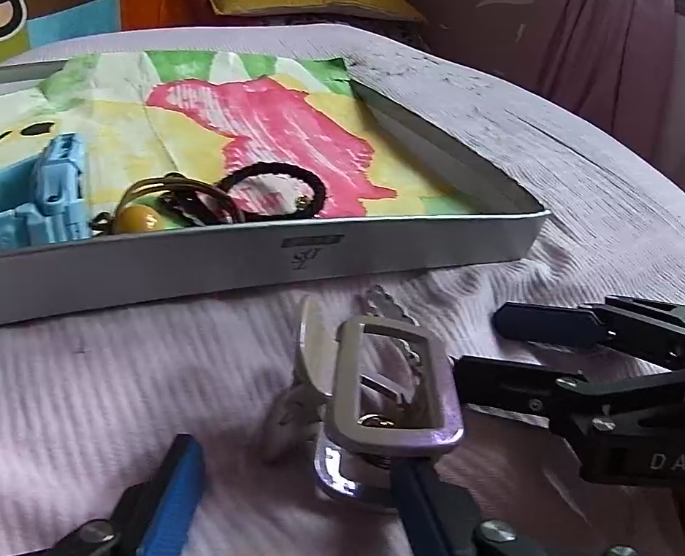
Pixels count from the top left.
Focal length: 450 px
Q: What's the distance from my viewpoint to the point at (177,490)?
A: 83 millimetres
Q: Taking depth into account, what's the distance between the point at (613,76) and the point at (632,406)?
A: 1078 millimetres
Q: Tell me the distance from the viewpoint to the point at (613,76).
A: 865 millimetres
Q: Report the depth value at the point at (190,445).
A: 97 millimetres
